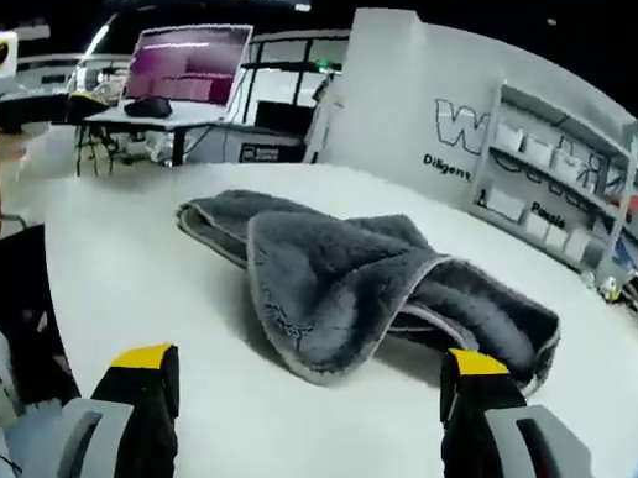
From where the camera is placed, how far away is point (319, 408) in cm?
13.5

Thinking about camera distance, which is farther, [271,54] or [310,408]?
[271,54]

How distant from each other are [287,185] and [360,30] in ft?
9.495

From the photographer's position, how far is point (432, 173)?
2.533 m

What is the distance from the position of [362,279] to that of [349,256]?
0.076 feet

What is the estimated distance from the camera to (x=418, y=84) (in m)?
2.329

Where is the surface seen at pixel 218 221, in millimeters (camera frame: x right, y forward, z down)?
(-119, 295, -20)

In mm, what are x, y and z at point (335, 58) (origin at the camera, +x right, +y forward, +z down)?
(278, 3143, -2614)

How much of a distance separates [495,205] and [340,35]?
3.144 m

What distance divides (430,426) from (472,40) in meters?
3.296

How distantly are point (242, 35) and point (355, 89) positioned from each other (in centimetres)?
247.1

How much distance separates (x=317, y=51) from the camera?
10.642 ft

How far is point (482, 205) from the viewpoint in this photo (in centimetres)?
203.7

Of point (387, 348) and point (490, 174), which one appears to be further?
point (490, 174)

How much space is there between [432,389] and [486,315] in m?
0.074

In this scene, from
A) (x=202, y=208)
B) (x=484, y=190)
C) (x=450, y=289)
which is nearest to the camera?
(x=450, y=289)

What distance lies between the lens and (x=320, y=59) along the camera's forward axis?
326.6cm

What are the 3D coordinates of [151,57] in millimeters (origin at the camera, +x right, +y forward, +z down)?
(-433, 455, -478)

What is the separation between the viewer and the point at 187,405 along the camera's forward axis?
10.9 centimetres

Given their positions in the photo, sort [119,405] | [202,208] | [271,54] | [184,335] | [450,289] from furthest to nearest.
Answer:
[271,54] → [202,208] → [450,289] → [184,335] → [119,405]

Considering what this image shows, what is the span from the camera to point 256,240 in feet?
0.620

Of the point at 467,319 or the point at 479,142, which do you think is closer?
the point at 467,319

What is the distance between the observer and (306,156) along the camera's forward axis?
105.03 inches
